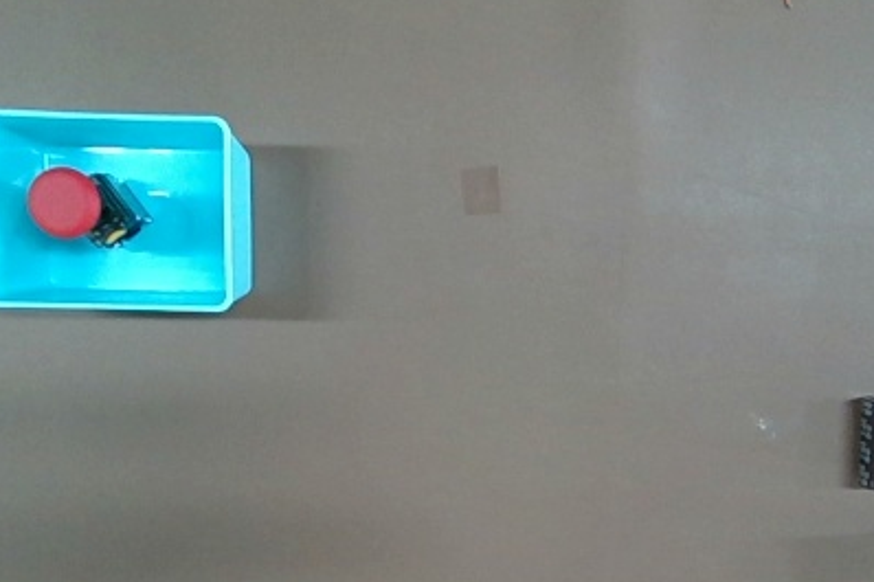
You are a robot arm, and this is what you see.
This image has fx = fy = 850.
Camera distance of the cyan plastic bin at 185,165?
It's roughly 21.4 in from the lens.

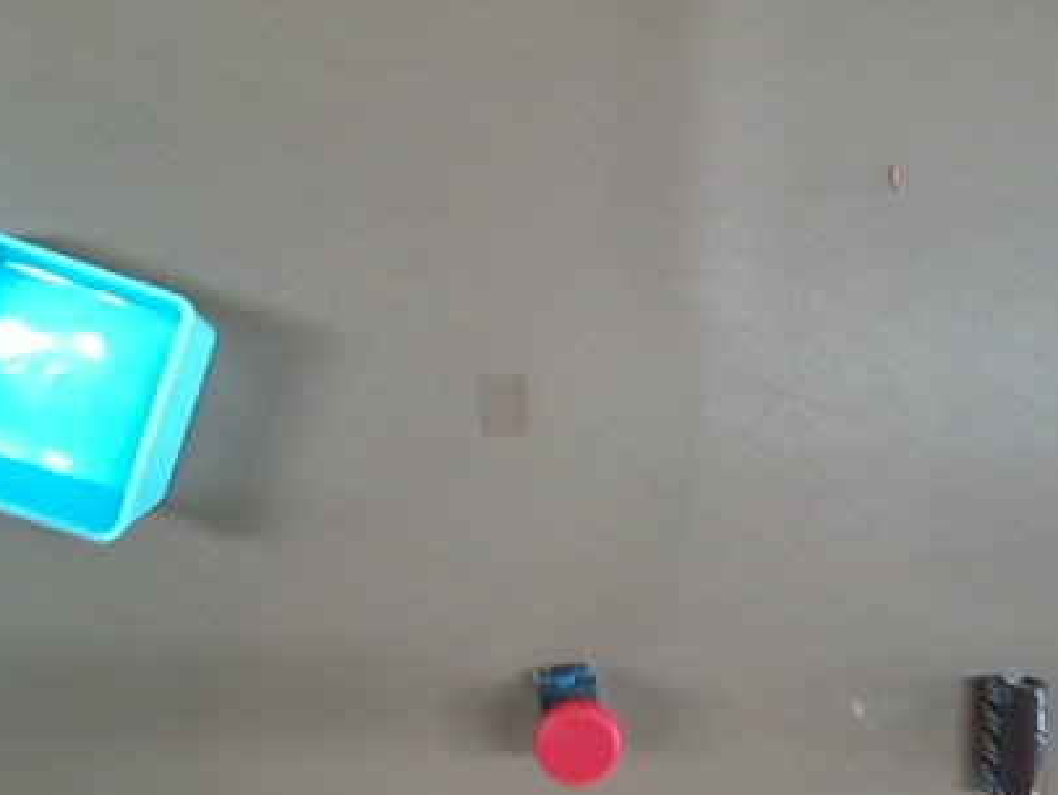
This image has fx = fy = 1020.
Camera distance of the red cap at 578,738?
It's roughly 17.8 in from the lens.

